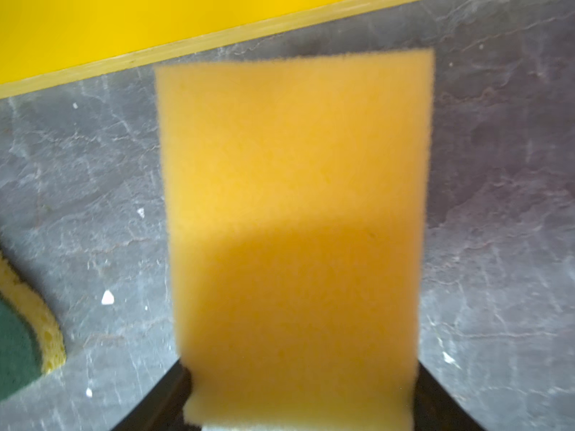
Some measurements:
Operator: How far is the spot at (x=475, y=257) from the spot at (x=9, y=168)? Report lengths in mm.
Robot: They're about 306 mm apart.
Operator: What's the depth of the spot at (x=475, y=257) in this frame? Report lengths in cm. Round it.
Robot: I'd say 14 cm.
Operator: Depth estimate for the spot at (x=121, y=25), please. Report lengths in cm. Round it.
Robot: The camera is 14 cm from the spot at (x=121, y=25).
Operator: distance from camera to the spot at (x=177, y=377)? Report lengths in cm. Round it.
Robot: It's roughly 7 cm from the lens.
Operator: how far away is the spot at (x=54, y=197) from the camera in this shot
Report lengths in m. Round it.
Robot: The depth is 0.17 m.
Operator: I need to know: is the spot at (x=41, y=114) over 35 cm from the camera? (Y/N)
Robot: N
